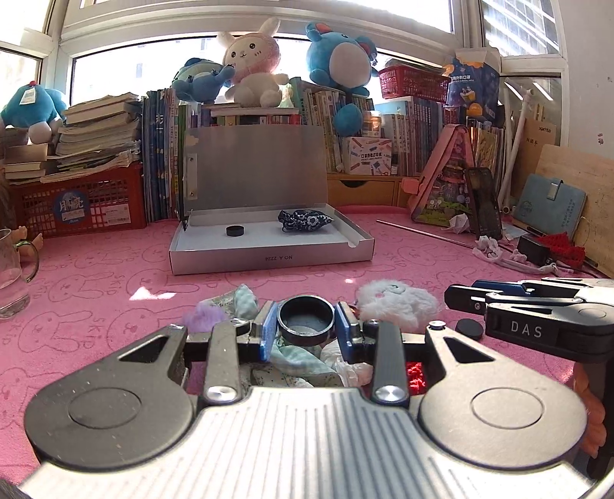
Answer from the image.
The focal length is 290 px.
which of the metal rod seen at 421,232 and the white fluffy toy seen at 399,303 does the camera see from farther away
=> The metal rod.
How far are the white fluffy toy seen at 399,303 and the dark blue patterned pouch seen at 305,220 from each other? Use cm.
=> Roughly 31.4 cm.
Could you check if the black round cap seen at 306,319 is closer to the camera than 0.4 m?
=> Yes.
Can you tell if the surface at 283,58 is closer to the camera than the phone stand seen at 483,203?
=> No.
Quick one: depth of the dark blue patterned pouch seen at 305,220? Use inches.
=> Roughly 21.2 in.
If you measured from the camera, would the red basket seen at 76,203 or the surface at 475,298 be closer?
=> The surface at 475,298.
